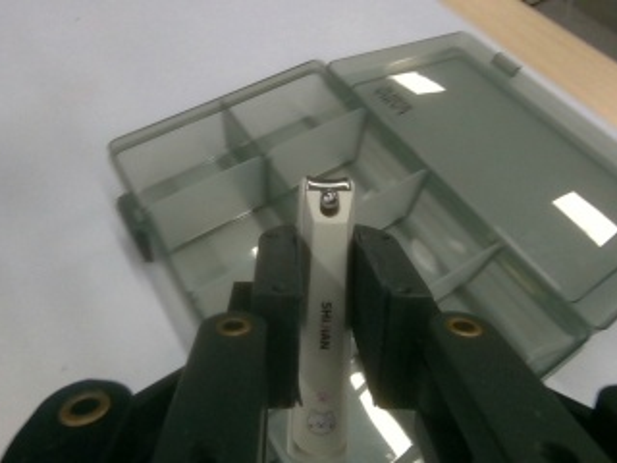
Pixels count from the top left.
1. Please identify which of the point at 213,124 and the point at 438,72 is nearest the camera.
point at 213,124
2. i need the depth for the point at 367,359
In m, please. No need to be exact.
0.08
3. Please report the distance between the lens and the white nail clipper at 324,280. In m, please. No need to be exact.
0.09
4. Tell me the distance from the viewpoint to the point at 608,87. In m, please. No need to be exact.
0.34
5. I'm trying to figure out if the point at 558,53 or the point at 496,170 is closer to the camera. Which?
point at 496,170
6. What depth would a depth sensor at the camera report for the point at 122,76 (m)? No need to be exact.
0.29
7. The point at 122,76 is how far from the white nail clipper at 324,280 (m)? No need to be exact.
0.27
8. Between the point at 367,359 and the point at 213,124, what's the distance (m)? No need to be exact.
0.18
